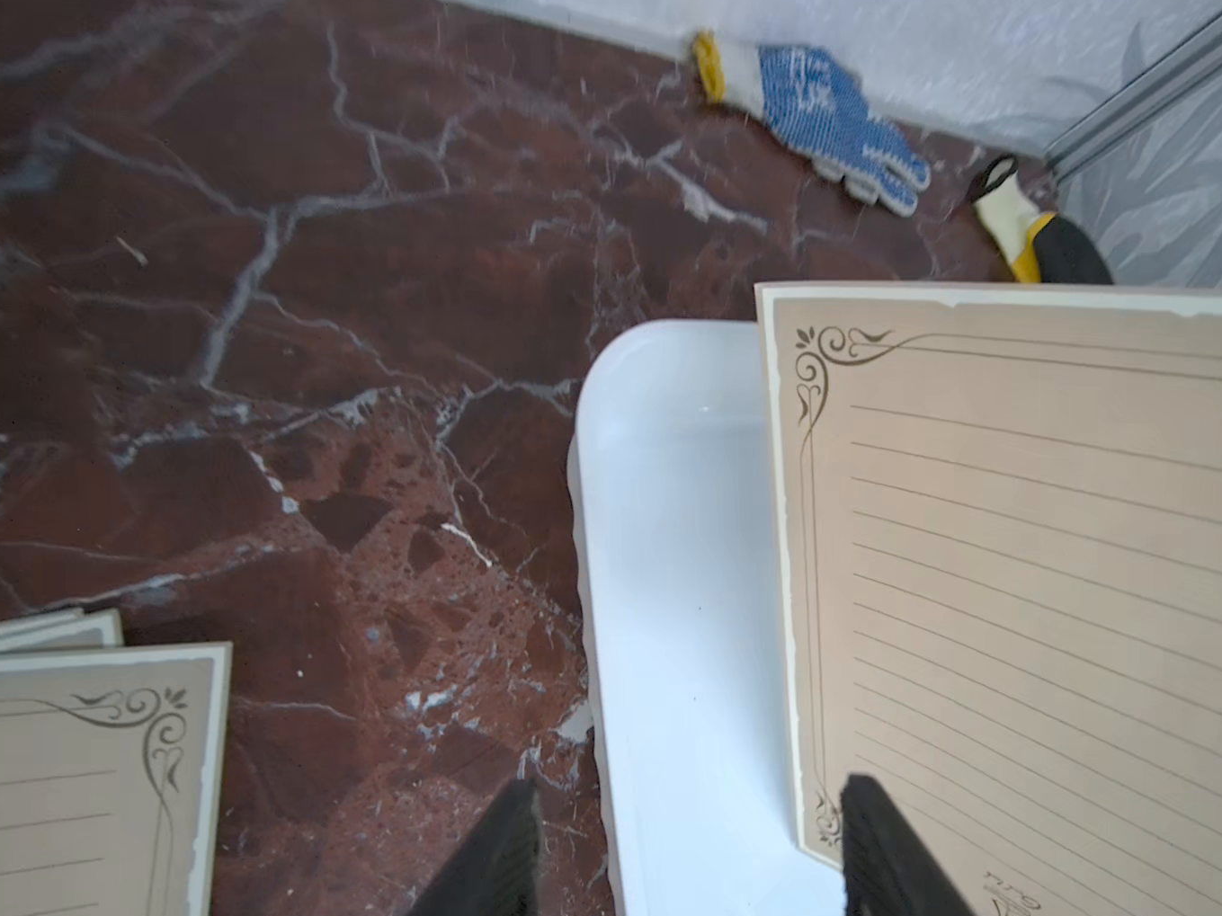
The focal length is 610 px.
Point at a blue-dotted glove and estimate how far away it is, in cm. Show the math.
Pixel: (788, 84)
Opposite edges: (705, 31), (927, 185)
Span in the image = √((927 − 705)² + (185 − 31)²) = 270 px
True span ≈ 20.8 cm
Distance from the camera = focal length × true span / span in the image = 610 × 20.8 / 270 = 47.0 cm
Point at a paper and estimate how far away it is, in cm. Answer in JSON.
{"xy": [1172, 632], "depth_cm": 14.9}
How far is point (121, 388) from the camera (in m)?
0.227
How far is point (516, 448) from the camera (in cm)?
29.1
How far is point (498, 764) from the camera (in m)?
0.254
